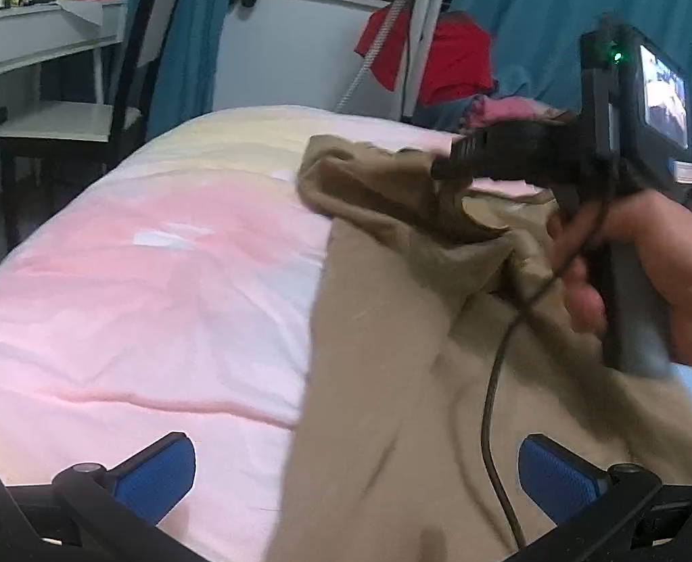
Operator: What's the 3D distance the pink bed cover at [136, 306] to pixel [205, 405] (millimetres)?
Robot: 90mm
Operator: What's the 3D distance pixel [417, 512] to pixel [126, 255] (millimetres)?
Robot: 257mm
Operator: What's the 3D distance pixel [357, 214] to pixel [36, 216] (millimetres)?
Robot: 1563mm
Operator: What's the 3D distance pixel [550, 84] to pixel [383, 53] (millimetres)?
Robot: 652mm
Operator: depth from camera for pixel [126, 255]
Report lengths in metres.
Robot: 0.333m
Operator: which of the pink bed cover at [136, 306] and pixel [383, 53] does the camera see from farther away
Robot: Pixel [383, 53]
